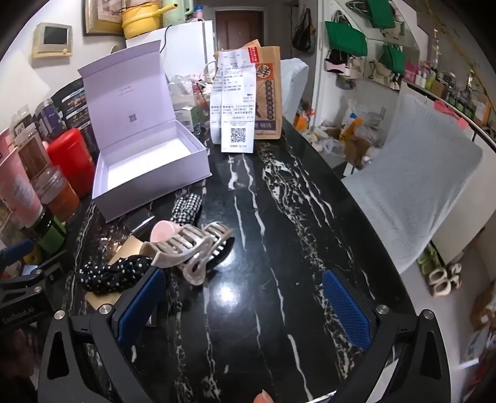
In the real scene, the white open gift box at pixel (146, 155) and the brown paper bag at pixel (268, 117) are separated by 13 inches, point to point.
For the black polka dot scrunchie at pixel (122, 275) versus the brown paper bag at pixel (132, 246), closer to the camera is the black polka dot scrunchie.
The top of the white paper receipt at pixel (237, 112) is 8 inches above the work surface.
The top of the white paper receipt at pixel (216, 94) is 7 inches above the work surface.
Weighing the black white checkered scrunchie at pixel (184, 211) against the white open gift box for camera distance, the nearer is the black white checkered scrunchie.
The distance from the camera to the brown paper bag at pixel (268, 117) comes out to 16 inches.
